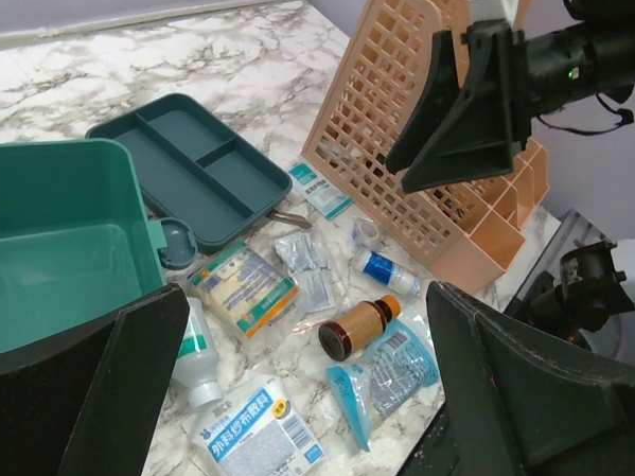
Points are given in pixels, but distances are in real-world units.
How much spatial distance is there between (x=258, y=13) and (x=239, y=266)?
1.915 ft

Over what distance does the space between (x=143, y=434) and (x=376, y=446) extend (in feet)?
1.199

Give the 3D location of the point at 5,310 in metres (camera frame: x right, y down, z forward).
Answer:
(-0.283, 0.065, 0.379)

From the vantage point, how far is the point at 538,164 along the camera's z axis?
705mm

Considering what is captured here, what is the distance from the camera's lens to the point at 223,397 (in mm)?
399

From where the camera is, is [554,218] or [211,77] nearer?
[211,77]

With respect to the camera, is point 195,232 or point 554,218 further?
point 554,218

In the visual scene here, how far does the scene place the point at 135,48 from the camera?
634 millimetres

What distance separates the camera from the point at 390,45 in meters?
0.456

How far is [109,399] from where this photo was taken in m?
0.096

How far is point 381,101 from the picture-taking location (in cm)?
49.9

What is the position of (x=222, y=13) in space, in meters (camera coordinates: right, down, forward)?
(-0.176, -0.414, 0.766)

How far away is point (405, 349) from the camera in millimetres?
474

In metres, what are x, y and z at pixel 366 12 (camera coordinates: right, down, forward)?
(0.053, -0.245, 0.449)

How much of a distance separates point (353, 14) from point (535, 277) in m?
0.655

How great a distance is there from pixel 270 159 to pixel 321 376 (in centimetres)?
31.1

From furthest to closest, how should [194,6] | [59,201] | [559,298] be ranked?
1. [194,6]
2. [559,298]
3. [59,201]

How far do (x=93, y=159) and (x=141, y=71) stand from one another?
11.54 inches

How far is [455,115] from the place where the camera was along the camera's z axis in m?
0.290

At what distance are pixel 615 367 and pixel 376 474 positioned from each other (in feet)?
1.309

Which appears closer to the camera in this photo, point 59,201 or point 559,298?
point 59,201

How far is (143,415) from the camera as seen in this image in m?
0.114

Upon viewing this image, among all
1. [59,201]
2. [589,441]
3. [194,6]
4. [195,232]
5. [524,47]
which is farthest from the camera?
[194,6]
